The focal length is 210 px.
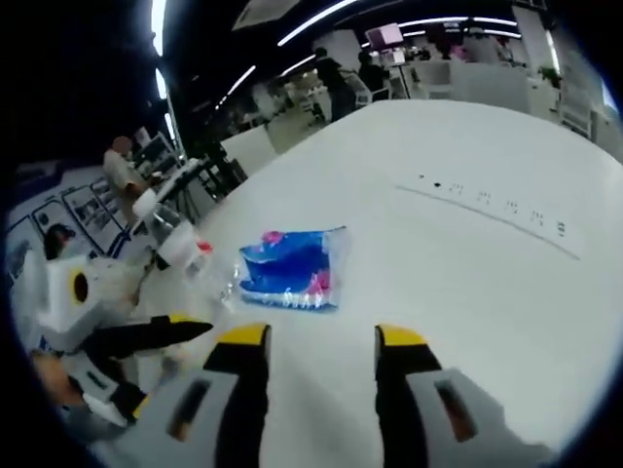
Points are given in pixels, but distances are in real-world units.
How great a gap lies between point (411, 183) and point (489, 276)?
19.2 cm

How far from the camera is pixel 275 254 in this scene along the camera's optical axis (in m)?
0.26

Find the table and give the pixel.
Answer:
(467,244)

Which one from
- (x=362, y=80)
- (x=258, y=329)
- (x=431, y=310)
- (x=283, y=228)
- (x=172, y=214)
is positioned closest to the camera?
(x=258, y=329)

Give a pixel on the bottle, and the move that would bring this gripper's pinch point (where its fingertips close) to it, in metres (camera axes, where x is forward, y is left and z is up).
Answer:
[190, 252], offset (0.074, 0.162, 0.038)

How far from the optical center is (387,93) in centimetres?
216.0

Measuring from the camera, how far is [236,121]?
4073mm

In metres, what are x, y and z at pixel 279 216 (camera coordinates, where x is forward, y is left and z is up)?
(0.374, 0.075, 0.038)

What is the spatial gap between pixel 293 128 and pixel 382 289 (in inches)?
201.68

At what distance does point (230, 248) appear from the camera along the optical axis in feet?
1.22

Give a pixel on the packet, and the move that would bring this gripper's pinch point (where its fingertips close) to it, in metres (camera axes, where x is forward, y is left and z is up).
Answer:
(292, 268), offset (0.114, 0.045, 0.018)

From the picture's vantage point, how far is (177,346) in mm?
240

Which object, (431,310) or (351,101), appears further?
(351,101)

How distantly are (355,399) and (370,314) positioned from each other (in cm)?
8.5

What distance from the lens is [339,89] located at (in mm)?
2673

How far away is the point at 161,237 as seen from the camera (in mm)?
179

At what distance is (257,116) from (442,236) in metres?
5.28

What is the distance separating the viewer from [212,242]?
0.42 meters

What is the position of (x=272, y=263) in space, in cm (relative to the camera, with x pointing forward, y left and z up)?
(24.9, 6.0, -3.3)

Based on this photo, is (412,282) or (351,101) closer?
(412,282)
